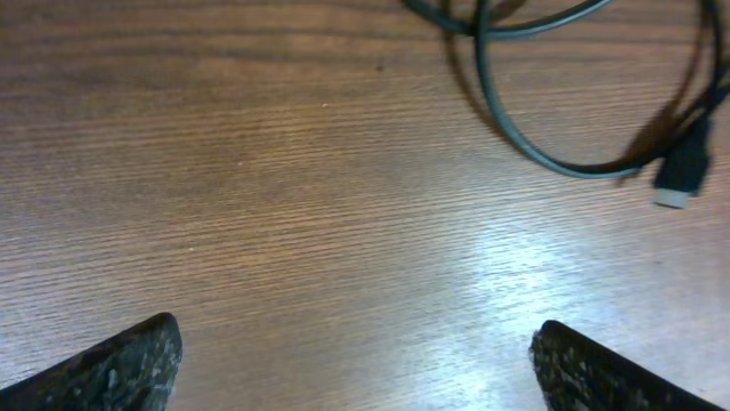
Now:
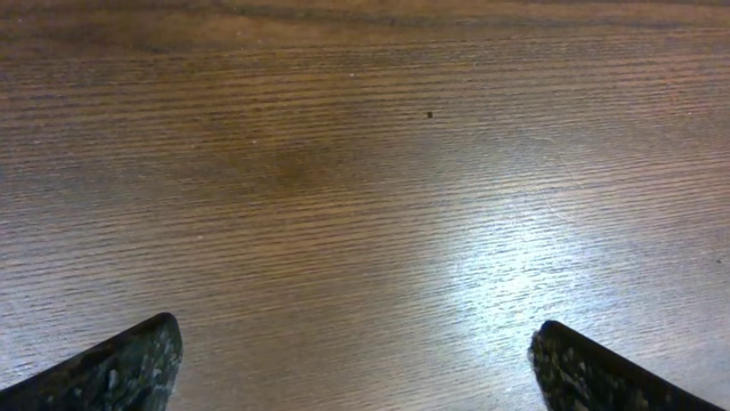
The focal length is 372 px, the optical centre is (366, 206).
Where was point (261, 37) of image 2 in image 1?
[246, 74]
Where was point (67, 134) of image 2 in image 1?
[76, 159]
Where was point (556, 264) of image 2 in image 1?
[514, 268]
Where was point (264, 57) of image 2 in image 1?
[248, 92]
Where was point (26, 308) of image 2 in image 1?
[32, 317]
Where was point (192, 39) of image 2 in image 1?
[186, 77]
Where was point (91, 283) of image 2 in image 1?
[93, 293]
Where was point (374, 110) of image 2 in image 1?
[345, 134]
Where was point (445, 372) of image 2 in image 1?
[417, 371]
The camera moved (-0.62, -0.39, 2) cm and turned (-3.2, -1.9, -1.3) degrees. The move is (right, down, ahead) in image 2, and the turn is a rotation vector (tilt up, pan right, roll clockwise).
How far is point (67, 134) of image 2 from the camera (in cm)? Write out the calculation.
Match in image 1: (76, 159)
Lens distortion: small
With the camera's turn undone = (76, 159) rotated by (3.2, 1.9, 1.3) degrees = (94, 133)
Parallax in x = 94 - 67 = 27 px
Pixels from centre = 94 - 366 = -272 px
Depth = (focal length * move right - pixels from centre * move ahead) / parallax = (372 * (-0.62) - (-272) * 2) / 27 = (-230.64 - (-544)) / 27 = 313.36 / 27 = 11.6 cm
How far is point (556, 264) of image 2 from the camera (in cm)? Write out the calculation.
Match in image 1: (514, 268)
Lens distortion: small
With the camera's turn undone = (514, 268) rotated by (3.2, 1.9, 1.3) degrees = (526, 251)
Parallax in x = 526 - 556 = -30 px
Pixels from centre = 526 - 366 = 160 px
Depth = (focal length * move right - pixels from centre * move ahead) / parallax = (372 * (-0.62) - 160 * 2) / (-30) = (-230.64 - 320) / (-30) = -550.64 / (-30) = 18.4 cm
